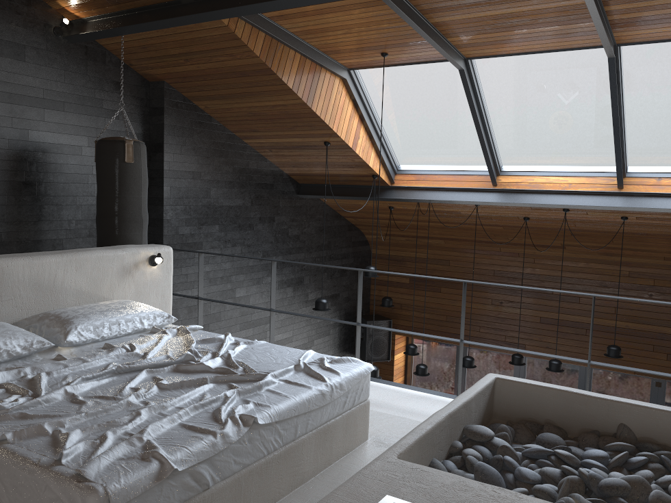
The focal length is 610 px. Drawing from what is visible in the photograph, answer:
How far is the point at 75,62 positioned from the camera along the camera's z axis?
5488 millimetres

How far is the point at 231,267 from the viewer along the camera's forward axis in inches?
286

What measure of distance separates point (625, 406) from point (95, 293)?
326 cm

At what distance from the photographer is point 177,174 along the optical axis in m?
6.41

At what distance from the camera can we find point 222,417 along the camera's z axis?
2429 mm

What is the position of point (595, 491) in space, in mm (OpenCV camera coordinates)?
(1019, 940, 2393)

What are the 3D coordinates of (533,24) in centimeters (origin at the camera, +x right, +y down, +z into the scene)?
(159, -182, 488)

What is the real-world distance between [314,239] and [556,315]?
3.66 metres

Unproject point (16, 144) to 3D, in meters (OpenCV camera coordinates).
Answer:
(-2.68, -0.90, 5.06)

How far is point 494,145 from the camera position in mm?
6682

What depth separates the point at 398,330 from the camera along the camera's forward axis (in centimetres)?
505

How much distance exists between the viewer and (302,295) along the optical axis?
28.3 feet

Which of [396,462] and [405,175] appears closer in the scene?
[396,462]

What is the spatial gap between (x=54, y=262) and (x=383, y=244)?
6.75 m

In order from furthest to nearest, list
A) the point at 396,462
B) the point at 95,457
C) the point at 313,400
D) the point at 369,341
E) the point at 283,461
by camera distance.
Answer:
the point at 369,341 > the point at 313,400 > the point at 283,461 > the point at 396,462 > the point at 95,457

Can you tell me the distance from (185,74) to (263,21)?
43.5 inches

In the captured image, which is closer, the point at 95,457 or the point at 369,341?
the point at 95,457

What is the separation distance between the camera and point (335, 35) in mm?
5539

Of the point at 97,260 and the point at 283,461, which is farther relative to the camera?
the point at 97,260

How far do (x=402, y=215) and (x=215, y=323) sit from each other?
3.14 metres

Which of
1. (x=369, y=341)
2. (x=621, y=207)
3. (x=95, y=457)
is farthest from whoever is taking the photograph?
(x=369, y=341)

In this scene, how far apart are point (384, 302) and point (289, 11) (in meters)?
4.49

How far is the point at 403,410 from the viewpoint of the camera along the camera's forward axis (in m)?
4.39
